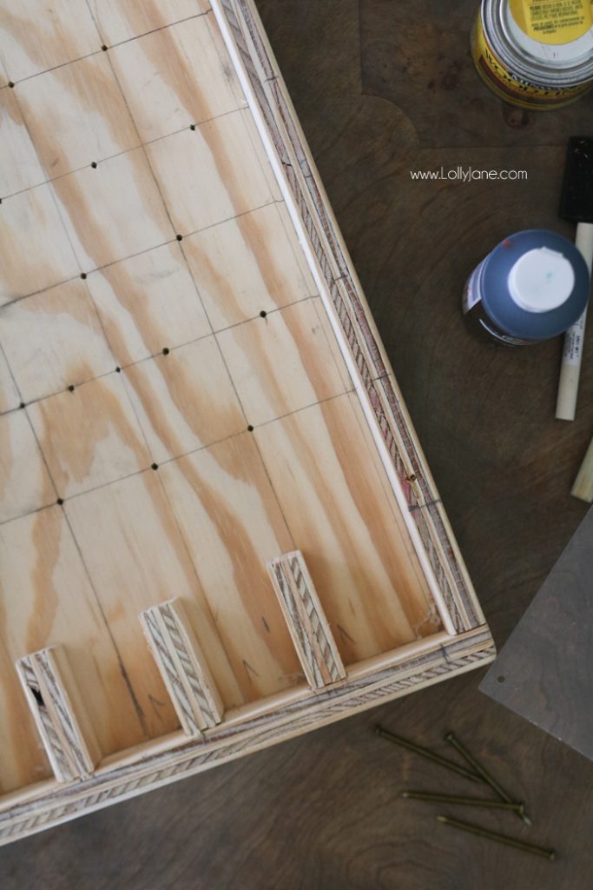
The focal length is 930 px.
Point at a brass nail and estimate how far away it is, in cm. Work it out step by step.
Location: (497, 838)
Endpoints: (437, 817), (555, 856)
Size in the image = √((555 - 437)² + (856 - 817)²) = 124 px
Actual size ≈ 7.2 cm
Distance = focal length · actual size / size in the image = 930 · 7.2 / 124 = 54.0 cm
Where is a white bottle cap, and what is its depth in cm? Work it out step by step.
Location: (541, 281)
Endpoints: (513, 301), (568, 261)
Size in the image = √((568 - 513)² + (301 - 261)²) = 68 px
Actual size ≈ 3.4 cm
Distance = focal length · actual size / size in the image = 930 · 3.4 / 68 = 46.5 cm
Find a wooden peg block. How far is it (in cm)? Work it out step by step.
Location: (306, 620)
Endpoints: (284, 554), (328, 683)
Size in the image = √((328 - 284)² + (683 - 554)²) = 136 px
Actual size ≈ 6.7 cm
Distance = focal length · actual size / size in the image = 930 · 6.7 / 136 = 45.8 cm
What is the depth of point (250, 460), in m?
0.477
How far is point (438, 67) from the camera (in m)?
0.548
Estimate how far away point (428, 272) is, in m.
0.546
